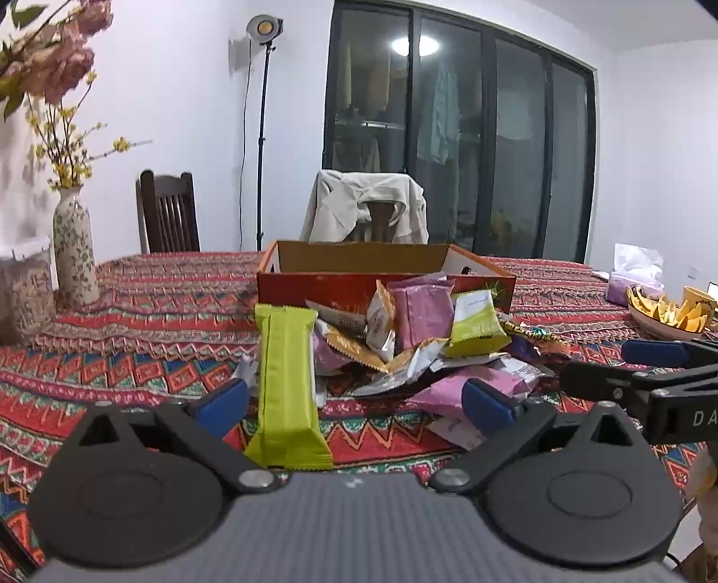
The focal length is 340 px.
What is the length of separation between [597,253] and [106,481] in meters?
3.179

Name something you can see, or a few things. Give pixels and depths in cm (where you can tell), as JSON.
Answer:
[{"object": "green snack bar", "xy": [286, 381], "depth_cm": 22.2}, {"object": "cardboard box", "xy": [386, 269]}]

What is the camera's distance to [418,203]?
4.717 feet

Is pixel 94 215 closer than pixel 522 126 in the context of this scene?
Yes

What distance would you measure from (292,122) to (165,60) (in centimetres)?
108.5

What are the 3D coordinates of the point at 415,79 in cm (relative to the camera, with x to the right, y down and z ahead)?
(40.3, -149.8, 190.7)

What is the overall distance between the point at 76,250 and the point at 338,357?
44.1 cm

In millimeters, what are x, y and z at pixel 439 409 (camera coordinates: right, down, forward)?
(60, 79, 226)

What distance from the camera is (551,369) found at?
0.953 ft

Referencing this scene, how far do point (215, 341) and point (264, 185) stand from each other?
1682mm

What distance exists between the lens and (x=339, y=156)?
2132mm

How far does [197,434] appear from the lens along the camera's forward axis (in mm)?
72

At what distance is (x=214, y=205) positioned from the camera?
1.462 m

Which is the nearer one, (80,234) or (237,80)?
(80,234)

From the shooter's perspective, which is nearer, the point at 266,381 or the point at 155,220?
the point at 266,381

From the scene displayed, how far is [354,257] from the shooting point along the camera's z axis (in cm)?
59.1

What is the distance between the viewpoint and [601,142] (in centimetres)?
205.4

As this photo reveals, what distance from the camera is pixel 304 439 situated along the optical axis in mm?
192
